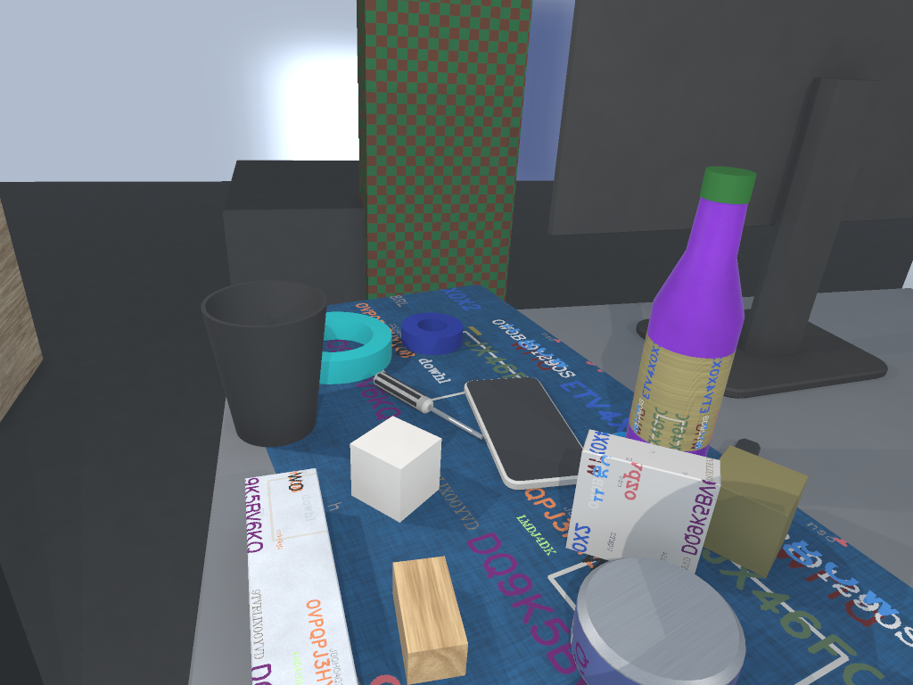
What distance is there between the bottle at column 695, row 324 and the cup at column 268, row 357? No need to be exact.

29 cm

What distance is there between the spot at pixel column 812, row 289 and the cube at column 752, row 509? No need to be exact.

35 cm

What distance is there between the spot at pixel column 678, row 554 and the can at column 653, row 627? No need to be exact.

8 cm

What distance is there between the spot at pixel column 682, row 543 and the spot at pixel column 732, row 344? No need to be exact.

13 cm

